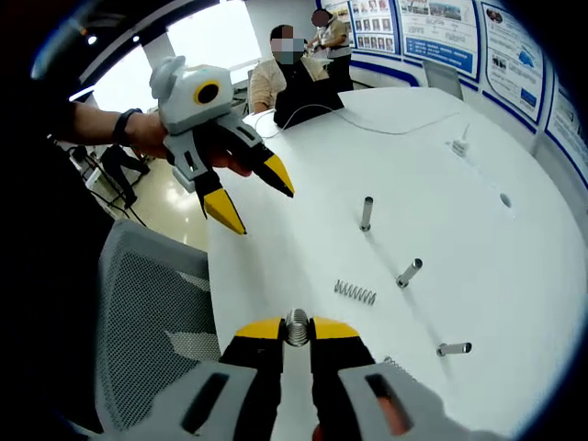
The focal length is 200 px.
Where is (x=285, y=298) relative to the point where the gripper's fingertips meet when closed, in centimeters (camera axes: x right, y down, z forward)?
(-2.0, 2.8, 10.9)

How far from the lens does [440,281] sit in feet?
0.653

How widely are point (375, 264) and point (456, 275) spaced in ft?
0.414

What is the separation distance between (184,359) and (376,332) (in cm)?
25.8

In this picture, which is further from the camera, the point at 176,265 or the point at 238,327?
the point at 176,265

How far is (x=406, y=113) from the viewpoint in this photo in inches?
18.25

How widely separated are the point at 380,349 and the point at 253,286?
18.3cm

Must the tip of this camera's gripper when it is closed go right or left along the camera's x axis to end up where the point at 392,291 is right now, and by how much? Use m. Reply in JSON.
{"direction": "right", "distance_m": 0.114}

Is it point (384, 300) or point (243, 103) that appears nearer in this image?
point (384, 300)

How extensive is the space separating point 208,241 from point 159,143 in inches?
7.38

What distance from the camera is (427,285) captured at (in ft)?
0.663

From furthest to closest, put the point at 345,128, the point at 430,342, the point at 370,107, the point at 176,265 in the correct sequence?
1. the point at 370,107
2. the point at 345,128
3. the point at 176,265
4. the point at 430,342

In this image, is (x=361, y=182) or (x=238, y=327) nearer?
(x=238, y=327)

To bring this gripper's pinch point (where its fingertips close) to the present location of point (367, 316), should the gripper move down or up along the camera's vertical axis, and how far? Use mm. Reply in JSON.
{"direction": "down", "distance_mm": 43}

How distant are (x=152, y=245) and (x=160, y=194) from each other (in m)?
2.350

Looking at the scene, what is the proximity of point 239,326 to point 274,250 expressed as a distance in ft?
0.392

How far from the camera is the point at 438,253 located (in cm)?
22.1

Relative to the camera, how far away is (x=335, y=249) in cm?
26.1

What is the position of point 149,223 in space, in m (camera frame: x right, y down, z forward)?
(-1.651, -0.044, 1.693)

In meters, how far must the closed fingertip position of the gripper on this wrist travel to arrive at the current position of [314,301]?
0.105

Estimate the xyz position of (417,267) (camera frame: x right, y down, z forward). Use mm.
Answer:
(121, 41, 166)

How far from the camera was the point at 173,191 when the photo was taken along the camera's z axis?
74.93 inches

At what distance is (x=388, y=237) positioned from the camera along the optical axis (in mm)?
254

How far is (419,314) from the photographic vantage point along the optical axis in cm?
18.5

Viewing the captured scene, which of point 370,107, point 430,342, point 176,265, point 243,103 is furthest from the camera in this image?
point 243,103

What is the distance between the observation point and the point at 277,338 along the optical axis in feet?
0.258

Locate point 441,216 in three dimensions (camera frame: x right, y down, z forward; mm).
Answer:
(234, -18, 252)
